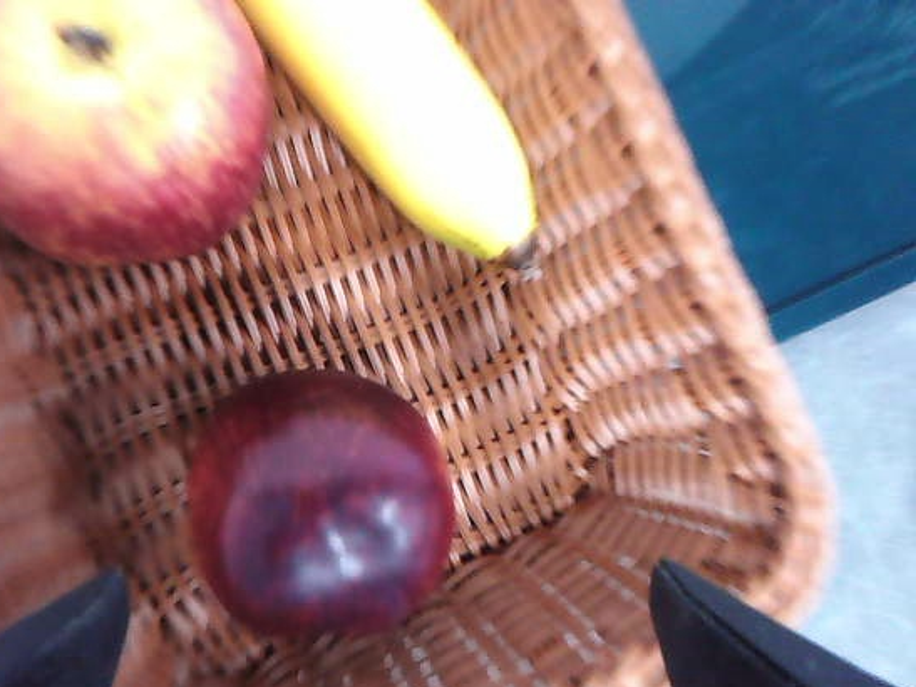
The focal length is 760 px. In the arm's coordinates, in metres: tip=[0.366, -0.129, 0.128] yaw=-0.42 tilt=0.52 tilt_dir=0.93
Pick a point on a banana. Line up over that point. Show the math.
Banana: pixel (407, 116)
Spot straight below the gripper: (378, 572)
Gap right in the image ~ 0.009 m
Gap up in the image ~ 0.108 m
Image right, in the arm's axes = (cos(yaw), sin(yaw)) = (cos(-0.42), sin(-0.42)) = (0.913, -0.408)
Image up, in the arm's axes = (-sin(yaw), cos(yaw)) = (0.408, 0.913)
Move = gap right * image right + gap up * image up = 0.009 * (0.913, -0.408) + 0.108 * (0.408, 0.913) = (0.052, 0.095) m
Goal = tip + move = (0.366, -0.129) + (0.052, 0.095) = (0.418, -0.034) m
Distance to move = sqrt(0.052**2 + 0.095**2) = 0.108 m
Lined up to begin with (within 0.02 m)? 0.108 >= 0.02, so no
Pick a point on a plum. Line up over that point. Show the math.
Plum: pixel (322, 501)
Spot straight below the gripper: (378, 572)
Gap right in the image ~ -0.012 m
Gap up in the image ~ 0.014 m
Image right, in the arm's axes = (cos(yaw), sin(yaw)) = (cos(-0.42), sin(-0.42)) = (0.913, -0.408)
Image up, in the arm's axes = (-sin(yaw), cos(yaw)) = (0.408, 0.913)
Move = gap right * image right + gap up * image up = -0.012 * (0.913, -0.408) + 0.014 * (0.408, 0.913) = (-0.005, 0.018) m
Goal = tip + move = (0.366, -0.129) + (-0.005, 0.018) = (0.361, -0.111) m
Distance to move = sqrt((-0.005)**2 + 0.018**2) = 0.019 m
Lined up to begin with (within 0.02 m)? 0.019 < 0.02, so yes
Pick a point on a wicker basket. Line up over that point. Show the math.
Wicker basket: pixel (633, 421)
Spot straight below the gripper: (378, 572)
Gap right in the image ~ 0.074 m
Gap up in the image ~ 0.037 m
Image right, in the arm's axes = (cos(yaw), sin(yaw)) = (cos(-0.42), sin(-0.42)) = (0.913, -0.408)
Image up, in the arm's axes = (-sin(yaw), cos(yaw)) = (0.408, 0.913)
Move = gap right * image right + gap up * image up = 0.074 * (0.913, -0.408) + 0.037 * (0.408, 0.913) = (0.083, 0.004) m
Goal = tip + move = (0.366, -0.129) + (0.083, 0.004) = (0.449, -0.125) m
Distance to move = sqrt(0.083**2 + 0.004**2) = 0.083 m
Lined up to begin with (within 0.02 m)? 0.083 >= 0.02, so no
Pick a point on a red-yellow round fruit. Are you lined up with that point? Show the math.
Red-yellow round fruit: pixel (96, 126)
Spot straight below the gripper: (378, 572)
Gap right in the image ~ -0.056 m
Gap up in the image ~ 0.087 m
Image right, in the arm's axes = (cos(yaw), sin(yaw)) = (cos(-0.42), sin(-0.42)) = (0.913, -0.408)
Image up, in the arm's axes = (-sin(yaw), cos(yaw)) = (0.408, 0.913)
Move = gap right * image right + gap up * image up = -0.056 * (0.913, -0.408) + 0.087 * (0.408, 0.913) = (-0.016, 0.102) m
Goal = tip + move = (0.366, -0.129) + (-0.016, 0.102) = (0.350, -0.027) m
Distance to move = sqrt((-0.016)**2 + 0.102**2) = 0.103 m
Lined up (within 0.02 m)? 0.103 >= 0.02, so no
